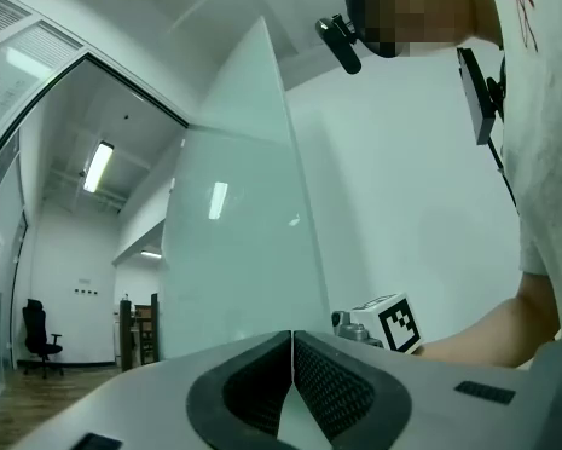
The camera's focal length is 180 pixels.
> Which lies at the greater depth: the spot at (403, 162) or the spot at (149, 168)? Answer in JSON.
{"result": "spot at (149, 168)"}
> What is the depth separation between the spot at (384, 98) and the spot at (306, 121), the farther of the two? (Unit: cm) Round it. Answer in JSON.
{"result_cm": 21}
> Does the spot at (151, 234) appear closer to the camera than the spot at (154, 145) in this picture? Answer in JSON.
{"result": true}
